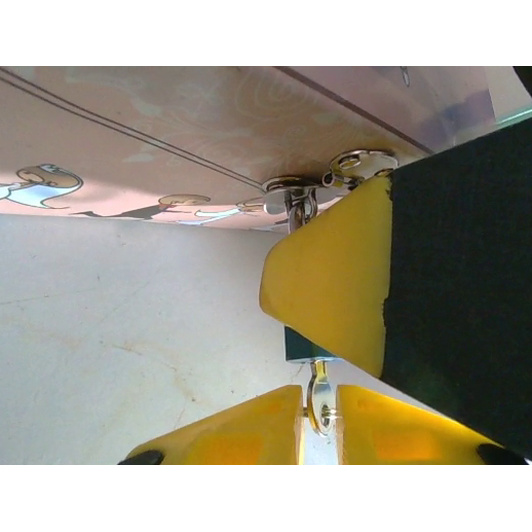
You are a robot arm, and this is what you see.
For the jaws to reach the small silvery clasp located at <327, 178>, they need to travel 0.2 centimetres right, 4.5 centimetres up and 3.1 centimetres forward.
